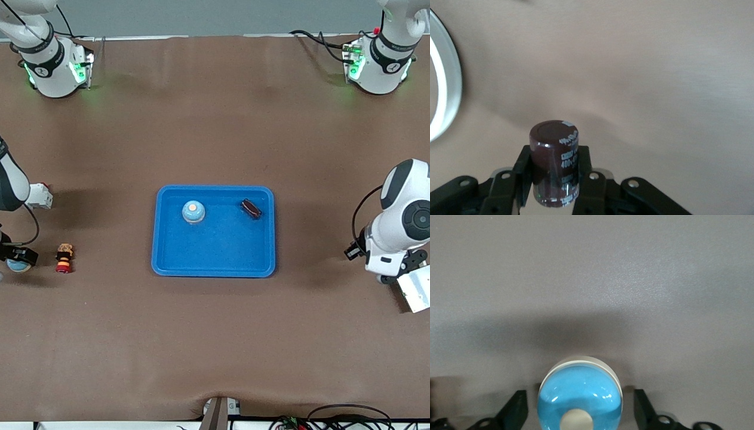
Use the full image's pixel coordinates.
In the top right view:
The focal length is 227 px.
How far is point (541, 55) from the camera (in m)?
0.198
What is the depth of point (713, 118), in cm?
19.6
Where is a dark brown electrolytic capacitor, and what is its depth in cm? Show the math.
Location: (553, 163)
Edges: (553, 120), (554, 207)
Apparent size = sqrt((554 - 553)**2 + (207 - 120)**2) = 87 px
Actual size ~ 5.2 cm
Depth = focal length * actual size / apparent size = 227 * 5.2 / 87 = 13.6 cm
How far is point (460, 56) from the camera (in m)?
0.206
